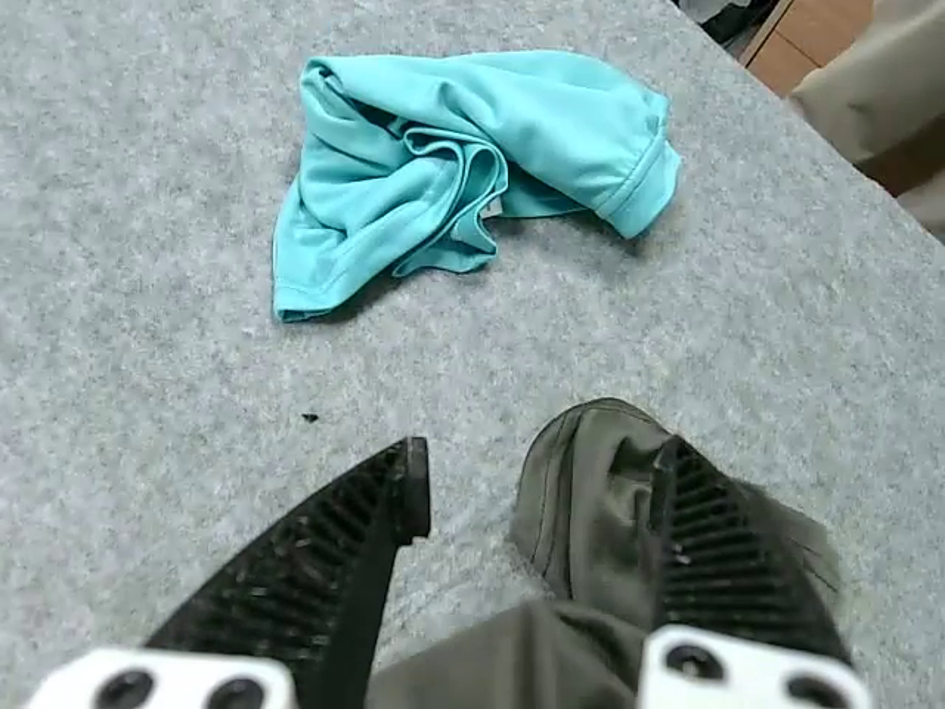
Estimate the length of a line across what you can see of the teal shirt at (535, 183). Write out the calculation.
Physical size ≈ 18.6 cm
Edges: (289, 190), (676, 179)
Apparent size = sqrt((676 - 289)^2 + (190 - 179)^2) = 387 px
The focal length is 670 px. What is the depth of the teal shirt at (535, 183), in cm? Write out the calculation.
Distance from the camera = focal length * physical size / apparent size = 670 * 18.6 / 387 = 32.2 cm
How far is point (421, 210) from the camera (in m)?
0.31
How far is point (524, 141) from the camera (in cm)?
31.1
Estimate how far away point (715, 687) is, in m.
0.07
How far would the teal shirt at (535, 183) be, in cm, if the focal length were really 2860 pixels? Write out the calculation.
Distance from the camera = focal length * physical size / apparent size = 2860 * 18.6 / 387 = 137.5 cm
